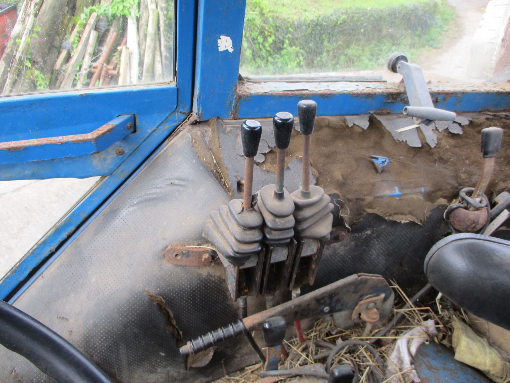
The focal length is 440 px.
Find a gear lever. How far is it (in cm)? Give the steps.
Pixel: (239, 213)
Endpoints: (233, 295), (254, 121)
Size in the image = sqrt((254 - 233)**2 + (295 - 121)**2) = 175 px
Real size ~ 25.9 cm
Depth = focal length * real size / size in the image = 440 * 25.9 / 175 = 65.1 cm
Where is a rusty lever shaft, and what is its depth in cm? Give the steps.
Pixel: (306, 131)
Endpoints: (305, 196), (306, 99)
Size in the image = sqrt((306 - 305)**2 + (196 - 99)**2) = 97 px
Real size ~ 13.6 cm
Depth = focal length * real size / size in the image = 440 * 13.6 / 97 = 61.7 cm
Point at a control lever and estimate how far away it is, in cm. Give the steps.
Pixel: (300, 309)
Endpoints: (179, 349), (385, 281)
Size in the image = sqrt((385 - 179)**2 + (349 - 281)**2) = 217 px
Real size ~ 41.3 cm
Depth = focal length * real size / size in the image = 440 * 41.3 / 217 = 83.7 cm
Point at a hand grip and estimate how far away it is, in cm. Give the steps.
Pixel: (213, 338)
Endpoints: (180, 352), (243, 325)
Size in the image = sqrt((243 - 180)**2 + (352 - 325)**2) = 69 px
Real size ~ 11.9 cm
Depth = focal length * real size / size in the image = 440 * 11.9 / 69 = 75.9 cm
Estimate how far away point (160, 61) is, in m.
0.82
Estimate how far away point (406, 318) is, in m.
1.00
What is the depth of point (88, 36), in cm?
77.0
